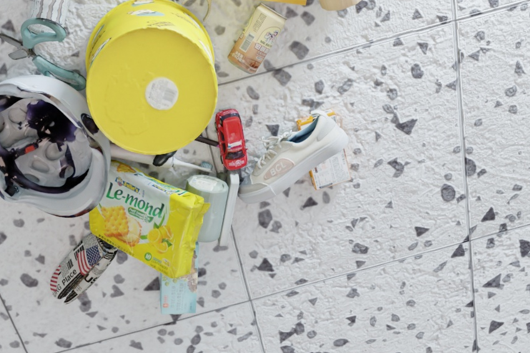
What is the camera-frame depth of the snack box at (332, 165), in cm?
112.6
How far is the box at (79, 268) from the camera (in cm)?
115.3
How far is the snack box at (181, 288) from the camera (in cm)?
118.3
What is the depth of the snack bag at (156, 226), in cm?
106.0
